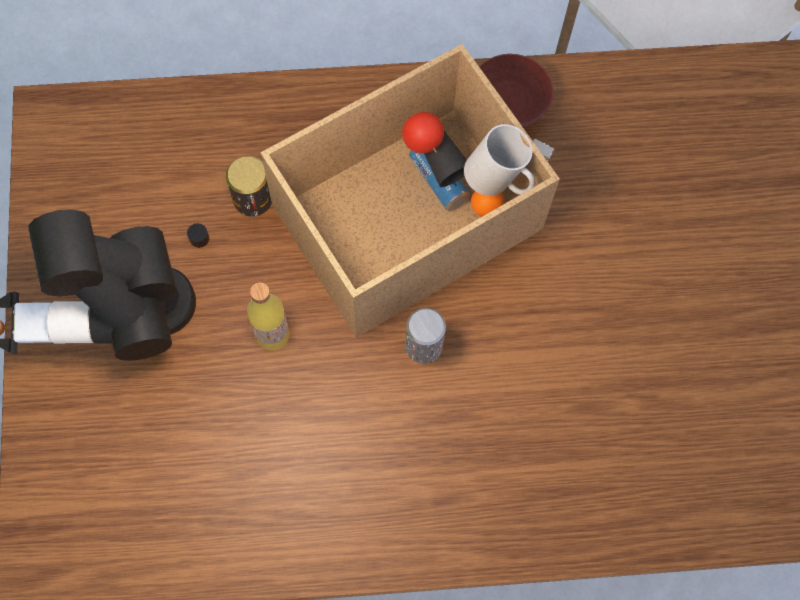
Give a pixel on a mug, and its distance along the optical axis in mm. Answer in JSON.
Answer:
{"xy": [506, 155], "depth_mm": 2038}

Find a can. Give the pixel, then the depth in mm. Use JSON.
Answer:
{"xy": [425, 335], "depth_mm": 1954}

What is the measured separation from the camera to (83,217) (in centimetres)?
177.9

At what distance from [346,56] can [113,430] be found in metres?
1.614

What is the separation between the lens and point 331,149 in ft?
6.791

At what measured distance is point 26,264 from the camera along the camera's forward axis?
2.114 m

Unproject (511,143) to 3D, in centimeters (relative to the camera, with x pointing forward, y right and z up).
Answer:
(200.5, 19.1, 26.8)

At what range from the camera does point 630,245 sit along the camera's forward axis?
2.143 meters

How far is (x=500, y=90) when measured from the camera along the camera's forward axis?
2238 mm

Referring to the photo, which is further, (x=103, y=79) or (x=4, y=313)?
(x=103, y=79)

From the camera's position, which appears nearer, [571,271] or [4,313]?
[571,271]

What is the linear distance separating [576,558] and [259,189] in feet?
2.737

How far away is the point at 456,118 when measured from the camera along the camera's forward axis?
7.279 feet

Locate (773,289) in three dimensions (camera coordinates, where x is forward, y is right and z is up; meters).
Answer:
(2.119, 0.677, 0.019)

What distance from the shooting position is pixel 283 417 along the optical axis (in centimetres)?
203.0

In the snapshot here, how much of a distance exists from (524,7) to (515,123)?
1.501 meters

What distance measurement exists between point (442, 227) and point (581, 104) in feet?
1.220

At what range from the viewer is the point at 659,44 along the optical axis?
2.804 m
